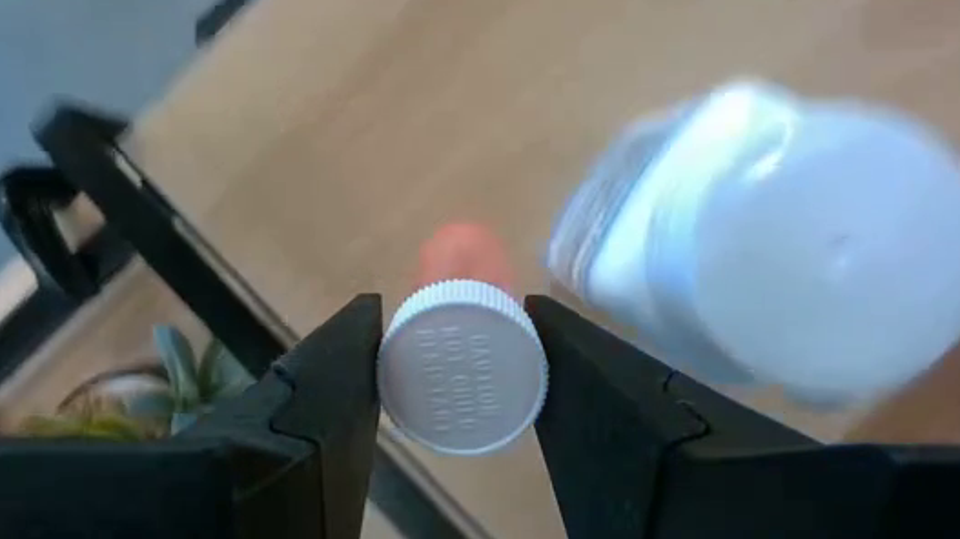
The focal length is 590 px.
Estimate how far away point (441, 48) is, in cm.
15.9
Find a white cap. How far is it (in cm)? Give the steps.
Position in the image: (463, 359)
Endpoints: (461, 281), (461, 454)
Apparent size = 454 - 281 = 173 px
Real size: about 2.6 cm
Depth = focal length * real size / apparent size = 590 * 2.6 / 173 = 8.9 cm
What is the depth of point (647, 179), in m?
0.094
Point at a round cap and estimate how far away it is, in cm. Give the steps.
Position in the image: (835, 263)
Endpoints: (735, 360), (947, 147)
Apparent size = sqrt((947 - 735)^2 + (360 - 147)^2) = 301 px
Real size: about 3.8 cm
Depth = focal length * real size / apparent size = 590 * 3.8 / 301 = 7.4 cm
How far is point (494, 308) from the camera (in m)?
0.086
